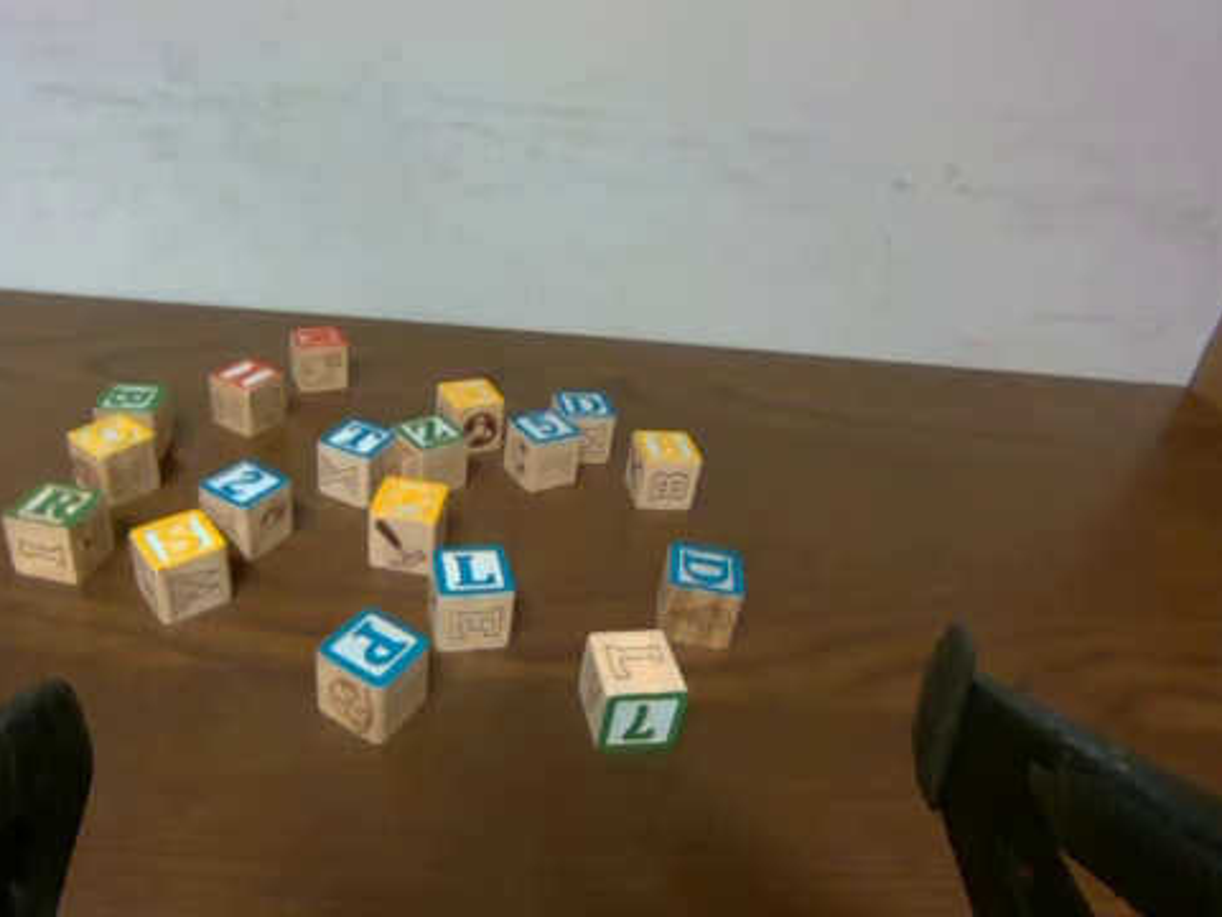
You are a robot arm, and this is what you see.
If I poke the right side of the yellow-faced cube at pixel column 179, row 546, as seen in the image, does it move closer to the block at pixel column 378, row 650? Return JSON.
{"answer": "no"}
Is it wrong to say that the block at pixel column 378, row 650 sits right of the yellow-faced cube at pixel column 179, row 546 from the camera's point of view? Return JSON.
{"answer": "no"}
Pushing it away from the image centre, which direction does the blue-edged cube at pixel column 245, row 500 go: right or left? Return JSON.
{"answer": "left"}
